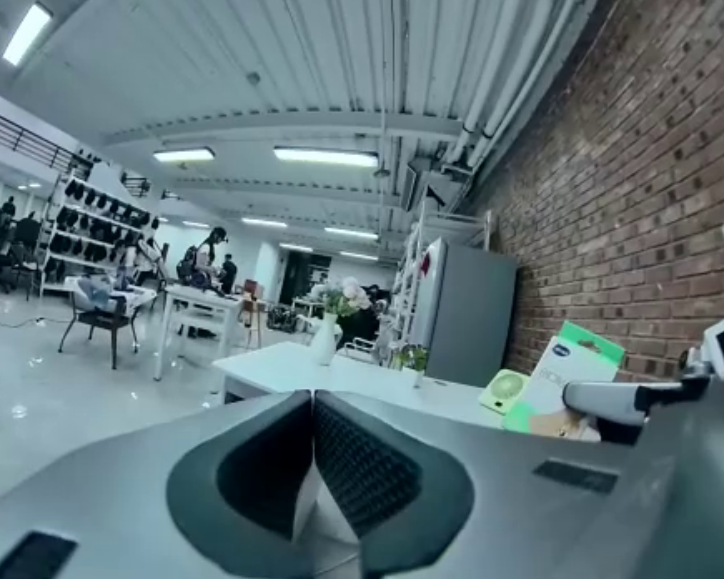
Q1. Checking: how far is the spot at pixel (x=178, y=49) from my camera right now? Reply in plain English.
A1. The depth of the spot at pixel (x=178, y=49) is 1.26 meters.

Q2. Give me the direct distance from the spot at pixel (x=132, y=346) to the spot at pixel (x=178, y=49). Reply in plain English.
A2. The 3D distance between the spot at pixel (x=132, y=346) and the spot at pixel (x=178, y=49) comes to 2.98 meters.

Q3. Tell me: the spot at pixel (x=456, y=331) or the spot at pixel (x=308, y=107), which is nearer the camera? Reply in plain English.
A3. Between the spot at pixel (x=456, y=331) and the spot at pixel (x=308, y=107), the one that comes first in depth is the spot at pixel (x=456, y=331).

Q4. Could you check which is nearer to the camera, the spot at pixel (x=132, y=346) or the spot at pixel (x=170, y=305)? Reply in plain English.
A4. Of the spot at pixel (x=132, y=346) and the spot at pixel (x=170, y=305), the lower depth value goes to the spot at pixel (x=170, y=305).

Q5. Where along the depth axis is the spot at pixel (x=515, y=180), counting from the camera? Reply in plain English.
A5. Looking through the camera, the spot at pixel (x=515, y=180) is about 1.79 meters away.

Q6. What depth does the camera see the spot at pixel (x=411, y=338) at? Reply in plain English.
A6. The camera sees the spot at pixel (x=411, y=338) at a depth of 1.92 meters.

